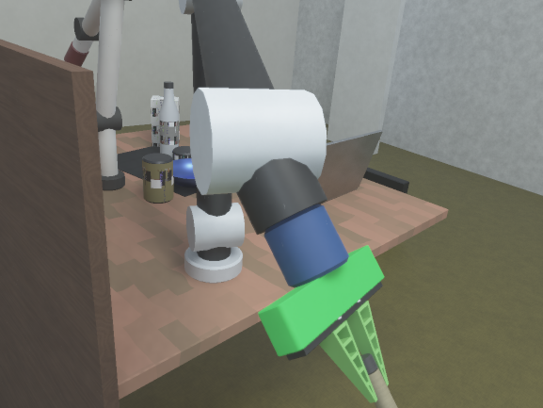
- What is the distance between the camera and the bottle seen at column 168, row 121?
- 139.4 centimetres from the camera.
- What is the distance between the camera and the can seen at column 157, row 178?
- 108.3 centimetres from the camera.
- What is the distance between the camera and the spot at pixel column 372, row 336?
- 35.8 centimetres from the camera.
- What is the distance between the camera and the spot at pixel column 376, row 173?
- 256.5 centimetres from the camera.
- What is the distance between the camera and the spot at pixel column 305, row 105?
- 34.7 centimetres from the camera.
